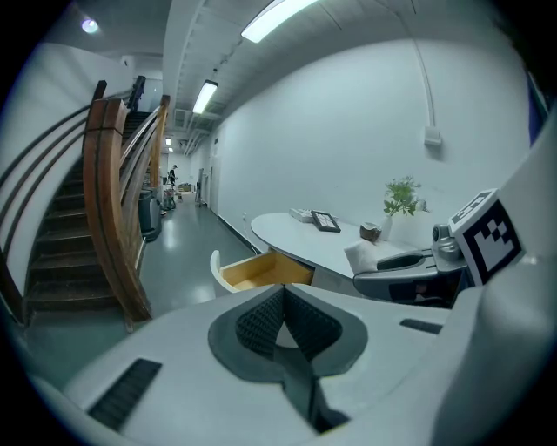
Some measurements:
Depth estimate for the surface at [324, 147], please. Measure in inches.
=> 34 inches
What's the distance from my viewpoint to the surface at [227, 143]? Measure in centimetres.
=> 217 centimetres
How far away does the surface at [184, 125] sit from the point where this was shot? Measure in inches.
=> 105 inches
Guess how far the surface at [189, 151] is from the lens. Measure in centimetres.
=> 365 centimetres
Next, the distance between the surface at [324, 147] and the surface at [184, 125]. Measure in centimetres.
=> 409 centimetres
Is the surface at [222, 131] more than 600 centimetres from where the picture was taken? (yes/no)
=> no
